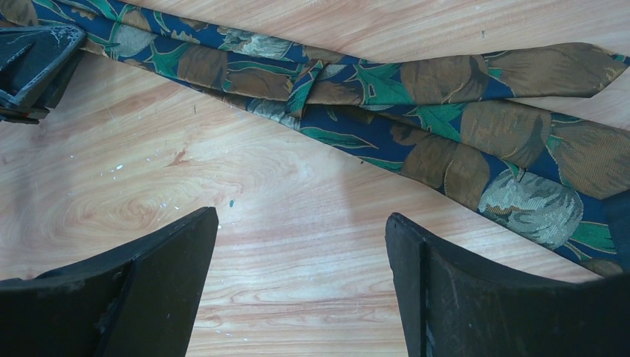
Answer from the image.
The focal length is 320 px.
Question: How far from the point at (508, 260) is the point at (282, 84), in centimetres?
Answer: 18.7 cm

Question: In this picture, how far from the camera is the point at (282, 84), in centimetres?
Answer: 22.4 cm

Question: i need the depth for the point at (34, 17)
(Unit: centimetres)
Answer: 26.7 cm

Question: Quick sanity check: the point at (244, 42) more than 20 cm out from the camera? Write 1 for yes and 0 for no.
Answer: 1

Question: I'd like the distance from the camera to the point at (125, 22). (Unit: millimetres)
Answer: 274 mm

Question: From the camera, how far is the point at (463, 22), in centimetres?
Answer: 20.1 cm

